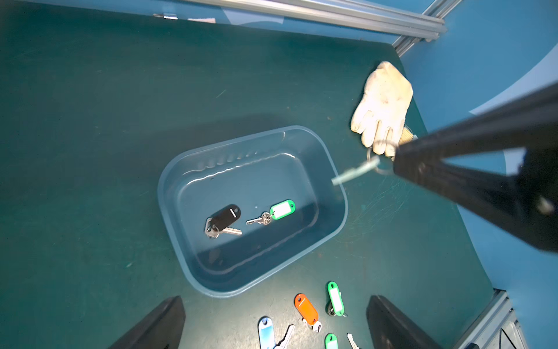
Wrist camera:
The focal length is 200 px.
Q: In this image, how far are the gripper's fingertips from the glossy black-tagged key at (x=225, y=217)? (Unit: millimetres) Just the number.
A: 201
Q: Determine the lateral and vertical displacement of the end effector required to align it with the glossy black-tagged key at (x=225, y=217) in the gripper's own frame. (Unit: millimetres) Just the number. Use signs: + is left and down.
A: [73, 80]
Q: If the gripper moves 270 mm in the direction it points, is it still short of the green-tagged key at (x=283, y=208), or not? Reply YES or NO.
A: NO
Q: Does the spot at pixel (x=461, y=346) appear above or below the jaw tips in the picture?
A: below
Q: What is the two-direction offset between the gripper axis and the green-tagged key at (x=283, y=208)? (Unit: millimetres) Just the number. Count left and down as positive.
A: [-12, 91]
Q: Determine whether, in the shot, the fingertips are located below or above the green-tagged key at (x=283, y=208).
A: below
